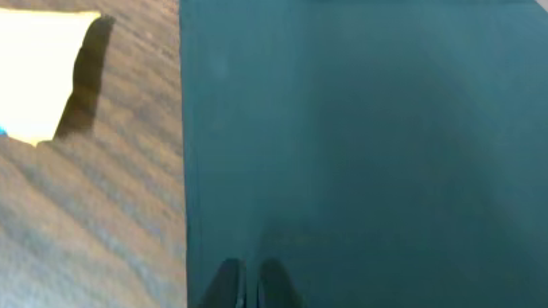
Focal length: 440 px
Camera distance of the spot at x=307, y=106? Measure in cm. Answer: 21.2 centimeters
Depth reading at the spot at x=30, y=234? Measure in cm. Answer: 17.2 centimeters
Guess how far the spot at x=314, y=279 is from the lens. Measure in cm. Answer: 18.9 centimeters
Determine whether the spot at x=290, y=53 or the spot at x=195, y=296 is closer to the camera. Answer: the spot at x=195, y=296
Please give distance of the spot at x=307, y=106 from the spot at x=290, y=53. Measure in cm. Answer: 3.0 centimeters
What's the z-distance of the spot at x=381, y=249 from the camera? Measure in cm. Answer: 19.8 centimeters
